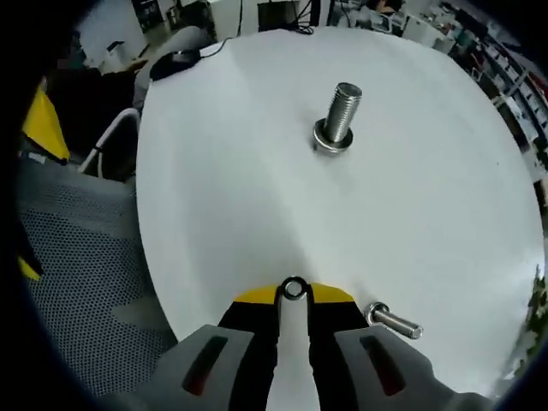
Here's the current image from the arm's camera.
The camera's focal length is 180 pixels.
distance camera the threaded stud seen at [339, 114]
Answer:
Approximately 118 mm
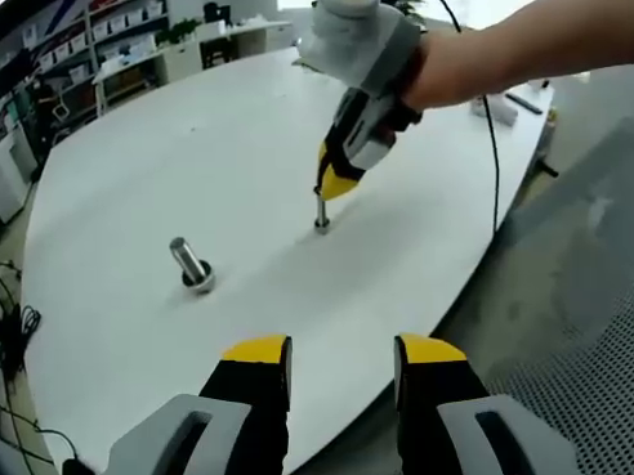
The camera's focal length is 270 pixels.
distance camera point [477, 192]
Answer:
Approximately 372 mm
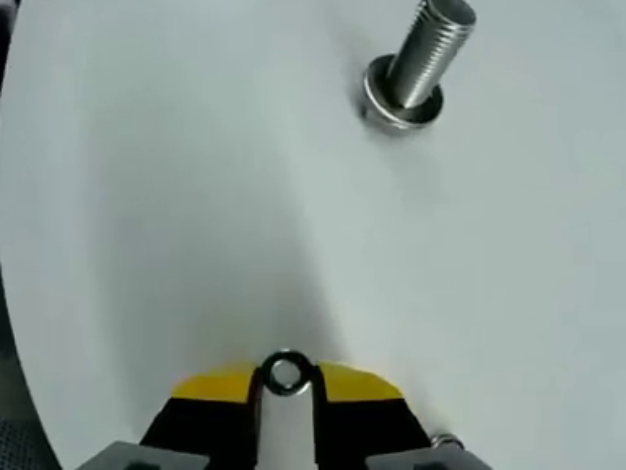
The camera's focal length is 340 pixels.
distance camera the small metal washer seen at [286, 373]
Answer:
Approximately 125 mm
